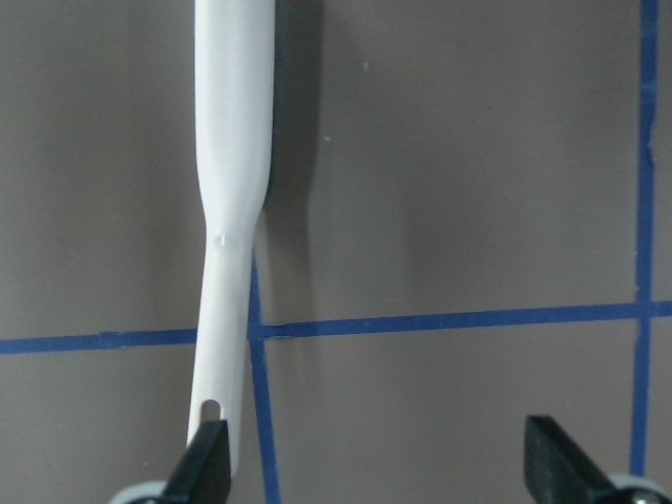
distance to the spot at x=146, y=82 minus distance to the thin handle at x=226, y=314	0.042 meters
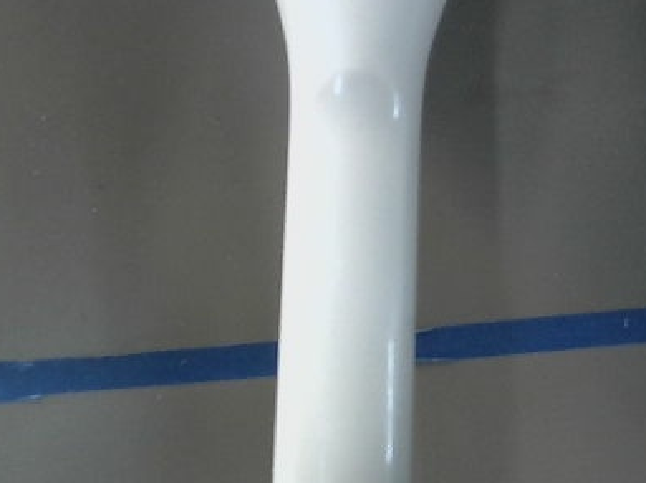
distance to the spot at x=641, y=267 minus distance to the white brush at x=343, y=303	0.065 meters
